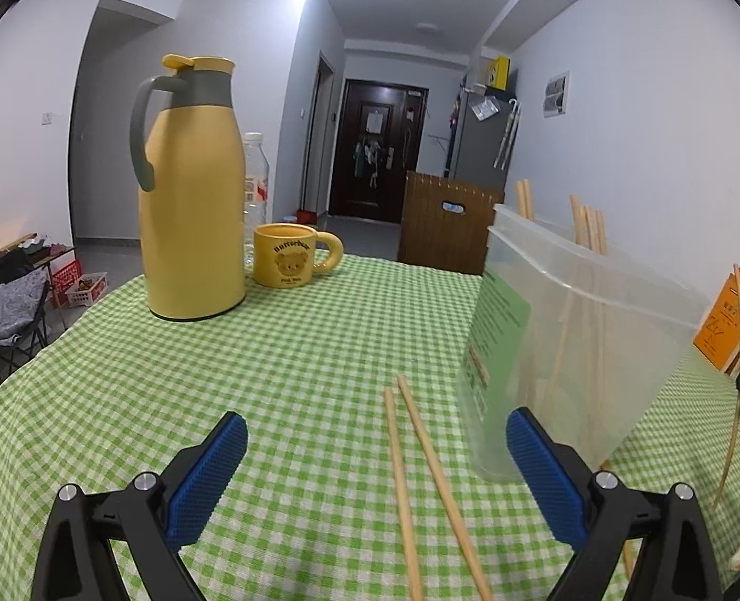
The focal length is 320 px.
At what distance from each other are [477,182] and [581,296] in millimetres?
3023

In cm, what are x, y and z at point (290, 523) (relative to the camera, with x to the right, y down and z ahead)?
(-4.9, 13.4, 15.8)

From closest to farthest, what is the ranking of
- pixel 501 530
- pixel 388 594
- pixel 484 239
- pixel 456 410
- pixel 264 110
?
pixel 388 594 < pixel 501 530 < pixel 456 410 < pixel 484 239 < pixel 264 110

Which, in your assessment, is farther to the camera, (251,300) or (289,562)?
(251,300)

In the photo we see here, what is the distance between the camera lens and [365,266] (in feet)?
1.93

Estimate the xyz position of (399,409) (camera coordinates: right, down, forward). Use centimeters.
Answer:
(2.5, 9.5, 26.9)

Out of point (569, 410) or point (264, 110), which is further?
point (264, 110)

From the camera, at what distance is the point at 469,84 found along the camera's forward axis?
3326 millimetres

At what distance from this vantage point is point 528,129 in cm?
223.9

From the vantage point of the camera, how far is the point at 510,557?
14.3 centimetres

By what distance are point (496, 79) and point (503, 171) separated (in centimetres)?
99.9

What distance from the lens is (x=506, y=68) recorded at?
2380 millimetres

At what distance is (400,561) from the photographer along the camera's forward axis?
14.2cm

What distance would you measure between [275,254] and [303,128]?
2.99 m

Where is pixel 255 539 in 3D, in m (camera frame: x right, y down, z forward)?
(-0.069, 0.139, 0.143)

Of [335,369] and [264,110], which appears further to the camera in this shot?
[264,110]

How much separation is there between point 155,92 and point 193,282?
10.570ft

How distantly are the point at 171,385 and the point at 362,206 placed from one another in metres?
4.67

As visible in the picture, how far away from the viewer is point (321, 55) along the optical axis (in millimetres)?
2685

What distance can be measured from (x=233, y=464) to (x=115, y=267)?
3.19 metres

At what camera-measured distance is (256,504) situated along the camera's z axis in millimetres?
165

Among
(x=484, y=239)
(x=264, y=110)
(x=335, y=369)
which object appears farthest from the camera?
(x=264, y=110)

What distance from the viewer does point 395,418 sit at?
0.25m
